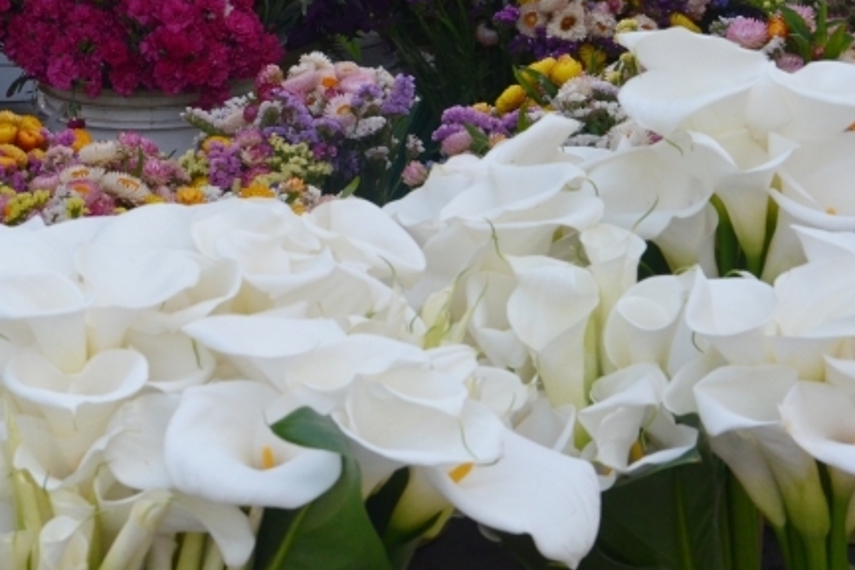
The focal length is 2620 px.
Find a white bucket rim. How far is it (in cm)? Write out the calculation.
Position in the image: (121, 99)
Edge pixels: (38, 90), (196, 101)
Size in pixels = sqrt((196 - 38)^2 + (101 - 90)^2) = 158 px
Physical size ≈ 23.3 cm
Distance = focal length * physical size / size in pixels = 2620 * 23.3 / 158 = 386.4 cm
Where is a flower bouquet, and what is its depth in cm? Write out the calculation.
Position in the image: (309, 129)
Edge pixels: (187, 155), (410, 117)
Size in pixels = sqrt((410 - 187)^2 + (155 - 117)^2) = 226 px
Physical size ≈ 28.9 cm
Distance = focal length * physical size / size in pixels = 2620 * 28.9 / 226 = 335.0 cm
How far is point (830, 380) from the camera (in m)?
2.177
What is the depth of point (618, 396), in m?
2.217
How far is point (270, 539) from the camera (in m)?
2.119
